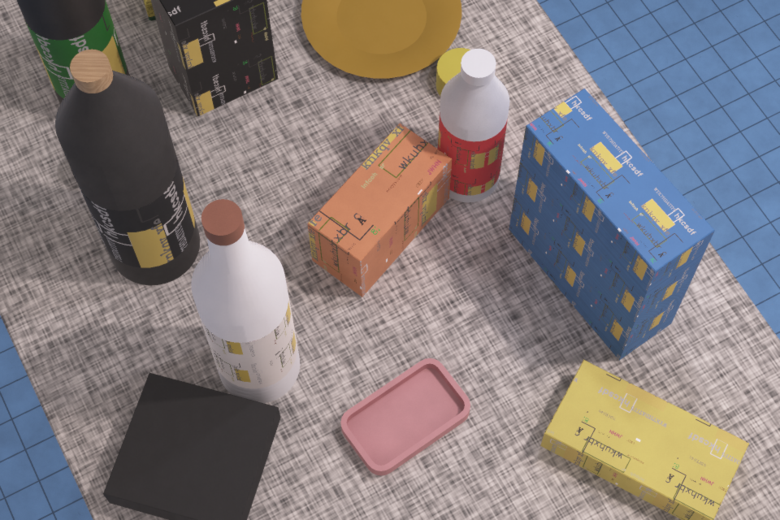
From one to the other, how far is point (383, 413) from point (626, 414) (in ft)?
0.720

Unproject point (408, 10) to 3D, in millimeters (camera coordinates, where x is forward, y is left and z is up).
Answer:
(1439, -19, 262)

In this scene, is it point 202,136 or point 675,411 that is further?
point 202,136

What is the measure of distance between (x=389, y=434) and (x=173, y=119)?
40.1 cm

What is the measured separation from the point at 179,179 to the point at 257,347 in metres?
0.176

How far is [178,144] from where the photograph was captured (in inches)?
54.18

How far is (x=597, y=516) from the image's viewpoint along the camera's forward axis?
1211 mm

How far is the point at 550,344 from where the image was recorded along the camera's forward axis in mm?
1281

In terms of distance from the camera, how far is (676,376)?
4.157ft

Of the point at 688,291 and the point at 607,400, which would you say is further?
the point at 688,291

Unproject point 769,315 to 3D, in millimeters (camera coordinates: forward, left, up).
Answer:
(2055, -569, -84)

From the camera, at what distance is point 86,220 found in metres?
1.340

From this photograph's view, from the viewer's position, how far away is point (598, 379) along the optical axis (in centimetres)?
122.6

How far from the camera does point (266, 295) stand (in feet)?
3.553

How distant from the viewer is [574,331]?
50.65 inches

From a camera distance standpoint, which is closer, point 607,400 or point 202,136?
point 607,400

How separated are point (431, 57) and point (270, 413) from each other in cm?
41.7

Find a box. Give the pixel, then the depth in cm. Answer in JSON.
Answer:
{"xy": [380, 210], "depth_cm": 125.2}
